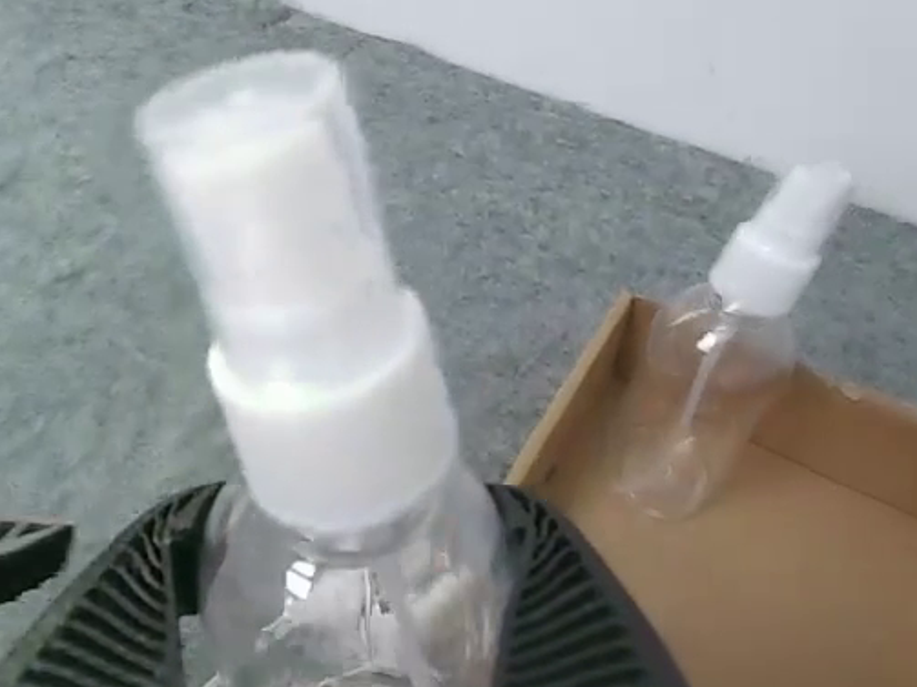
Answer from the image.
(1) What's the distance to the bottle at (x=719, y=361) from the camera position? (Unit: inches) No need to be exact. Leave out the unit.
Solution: 12
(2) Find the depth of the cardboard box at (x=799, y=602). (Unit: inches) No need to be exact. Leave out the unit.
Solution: 14
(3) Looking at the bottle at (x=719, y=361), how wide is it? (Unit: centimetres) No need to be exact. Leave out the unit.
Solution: 5
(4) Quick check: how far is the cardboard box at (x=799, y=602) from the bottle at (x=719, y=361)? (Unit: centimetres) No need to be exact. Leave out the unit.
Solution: 12
